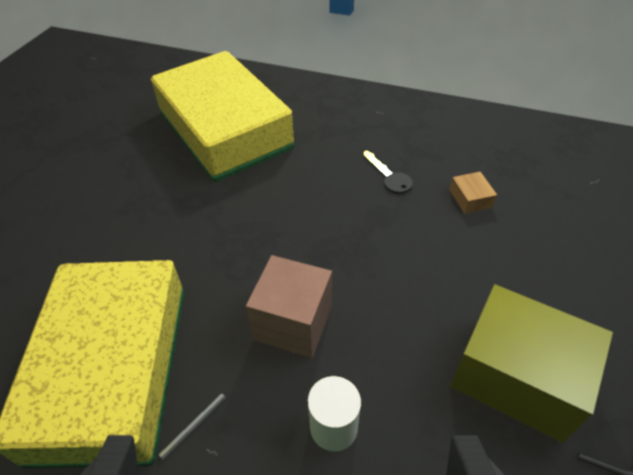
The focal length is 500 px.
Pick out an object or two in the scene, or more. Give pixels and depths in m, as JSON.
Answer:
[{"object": "cylinder", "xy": [333, 413], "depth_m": 0.232}, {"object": "block", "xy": [291, 306], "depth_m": 0.266}, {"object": "key", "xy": [392, 179], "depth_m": 0.378}, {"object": "sponge", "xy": [94, 365], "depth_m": 0.249}]

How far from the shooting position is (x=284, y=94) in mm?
460

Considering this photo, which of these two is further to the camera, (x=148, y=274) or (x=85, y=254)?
(x=85, y=254)

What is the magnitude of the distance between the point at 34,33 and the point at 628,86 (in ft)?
8.592

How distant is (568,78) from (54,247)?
2.115 metres

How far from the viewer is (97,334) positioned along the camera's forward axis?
10.24 inches

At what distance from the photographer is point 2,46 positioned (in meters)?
2.299

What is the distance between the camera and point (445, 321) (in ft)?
0.987

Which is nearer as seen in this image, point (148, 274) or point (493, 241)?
point (148, 274)

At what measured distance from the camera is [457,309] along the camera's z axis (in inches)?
12.05

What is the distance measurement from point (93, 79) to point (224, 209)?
0.776 feet

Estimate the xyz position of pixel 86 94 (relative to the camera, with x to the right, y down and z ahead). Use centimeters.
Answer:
(-21.9, -13.6, 46.9)

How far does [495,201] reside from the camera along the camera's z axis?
0.365m

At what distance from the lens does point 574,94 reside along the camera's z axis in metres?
1.925

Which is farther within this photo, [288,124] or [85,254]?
[288,124]

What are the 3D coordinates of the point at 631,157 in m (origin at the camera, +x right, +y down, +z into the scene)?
(0.240, -0.061, 0.392)

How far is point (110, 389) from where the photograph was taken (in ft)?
0.788

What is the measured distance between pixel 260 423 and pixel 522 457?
131 mm
